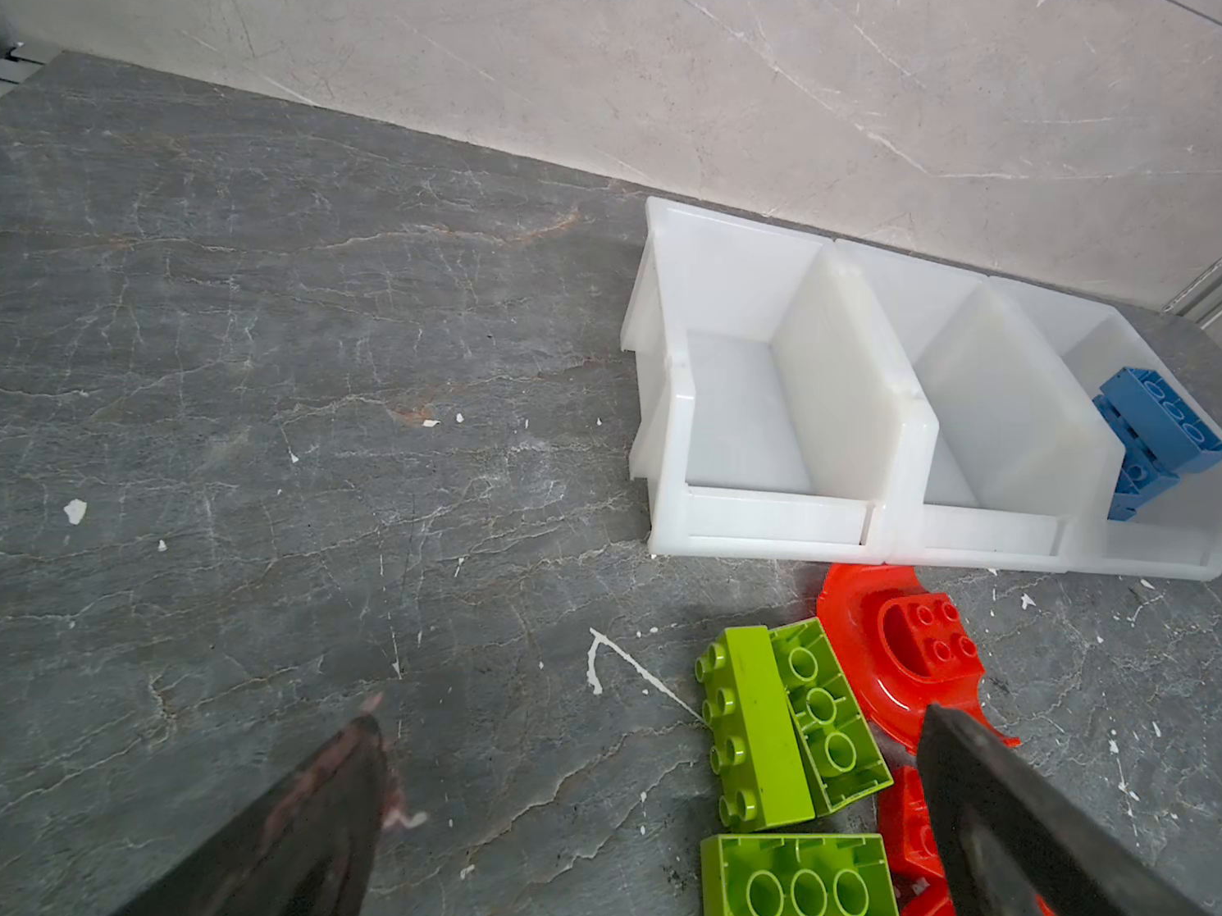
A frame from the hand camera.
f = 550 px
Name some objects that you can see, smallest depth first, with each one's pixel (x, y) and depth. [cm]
1. green toy block: [754, 754]; 19.4 cm
2. green toy block: [844, 764]; 21.3 cm
3. red toy block: [905, 831]; 21.4 cm
4. red toy block: [902, 649]; 26.1 cm
5. white plastic bin: [1023, 468]; 32.3 cm
6. white plastic bin: [783, 416]; 35.1 cm

